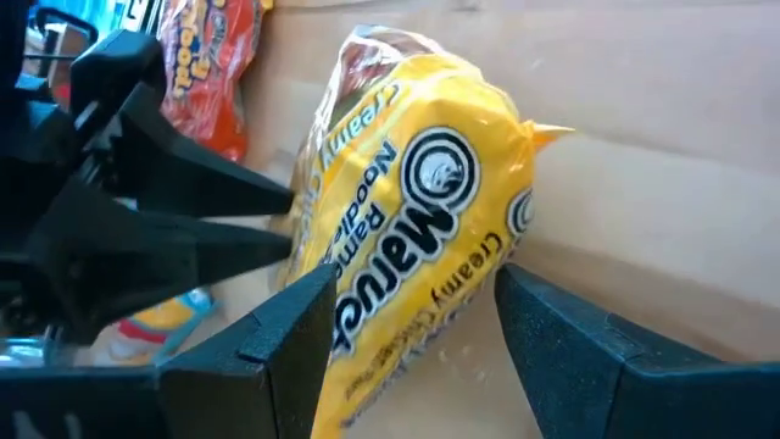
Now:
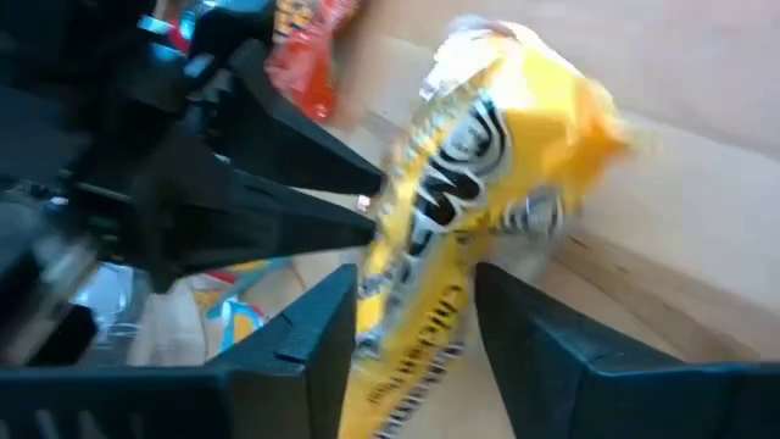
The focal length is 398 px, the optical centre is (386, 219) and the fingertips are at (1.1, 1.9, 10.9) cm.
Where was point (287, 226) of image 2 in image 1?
[203, 256]
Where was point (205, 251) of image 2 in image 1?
[123, 296]
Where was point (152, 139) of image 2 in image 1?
[47, 198]
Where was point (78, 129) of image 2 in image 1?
out of view
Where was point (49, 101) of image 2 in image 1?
out of view
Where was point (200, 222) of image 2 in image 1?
[113, 269]
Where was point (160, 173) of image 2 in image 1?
[59, 228]
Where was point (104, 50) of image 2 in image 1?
out of view
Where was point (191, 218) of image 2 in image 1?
[103, 267]
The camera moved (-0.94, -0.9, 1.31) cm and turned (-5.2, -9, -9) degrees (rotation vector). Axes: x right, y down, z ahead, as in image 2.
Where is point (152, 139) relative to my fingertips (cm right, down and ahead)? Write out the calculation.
In image 1: (47, 198)
Lens distortion: small
Corrected for the turn = (47, 198) rotated by (5.2, 9, 9) degrees = (148, 122)
Disparity in y = 122 - 139 = -17 px
Pixels from centre = 122 - 219 = -97 px
Depth = (focal length * move down - pixels from centre * move ahead) / disparity = (398 * (-0.9) - (-97) * 1.31) / (-17) = (-358.2 - (-127.07)) / (-17) = -231.13 / (-17) = 13.6 cm
Right of the camera = (x - centre x) * depth / focal length = (152 - 386) * 13.6 / 398 = -8.0 cm
Down from the camera = (y - centre y) * depth / focal length = (139 - 219) * 13.6 / 398 = -2.7 cm
From the fingertips = (right, down, depth) - fingertips = (-8.0, -2.7, 13.6) - (1.1, 1.9, 10.9) = (-9.1, -4.6, 2.7) cm
Between the fingers? no
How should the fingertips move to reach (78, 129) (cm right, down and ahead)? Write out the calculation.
In image 1: out of view, so can't triangulate
Depth by eye ≈ 13.3 cm
Right of the camera ≈ -10.5 cm
Down from the camera ≈ -3.0 cm
From the fingertips = (right, down, depth) - fingertips = (-10.5, -3.0, 13.3) - (1.1, 1.9, 10.9) = (-11.6, -4.9, 2.4) cm
Between the fingers? no
